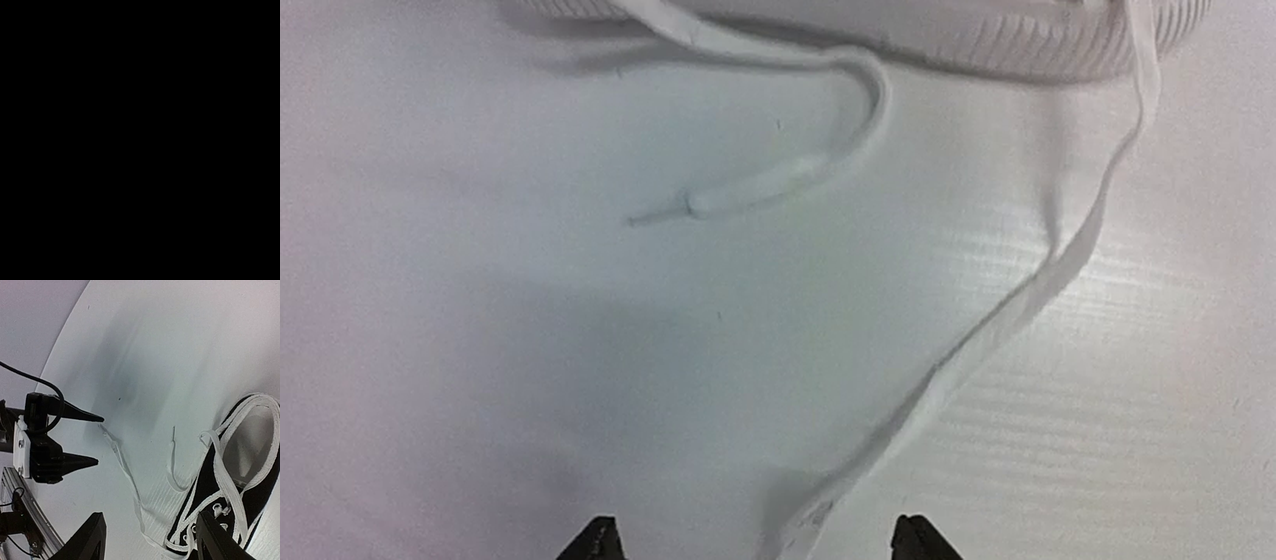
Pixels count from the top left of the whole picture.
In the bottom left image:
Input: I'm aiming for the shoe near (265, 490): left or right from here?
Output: Confirmed: right.
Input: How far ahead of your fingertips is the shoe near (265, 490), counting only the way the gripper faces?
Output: 3.6 centimetres along the approach axis.
